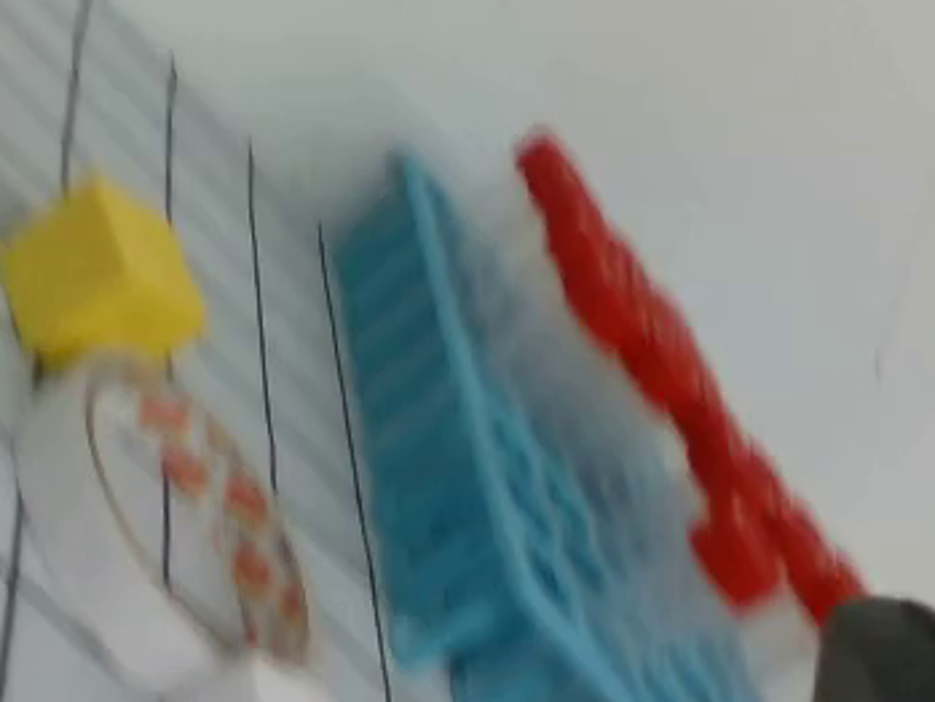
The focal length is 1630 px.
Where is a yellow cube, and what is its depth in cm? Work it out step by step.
Pixel: (92, 271)
Edge pixels: (15, 313), (181, 245)
Size in the image = √((181 − 15)² + (313 − 245)²) = 179 px
Real size ≈ 4.7 cm
Distance from the camera = focal length × real size / size in the image = 1630 × 4.7 / 179 = 42.8 cm
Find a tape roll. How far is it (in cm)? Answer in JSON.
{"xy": [135, 478], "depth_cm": 41.4}
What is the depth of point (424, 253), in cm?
63.1
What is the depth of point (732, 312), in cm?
75.4
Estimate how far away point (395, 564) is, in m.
0.53
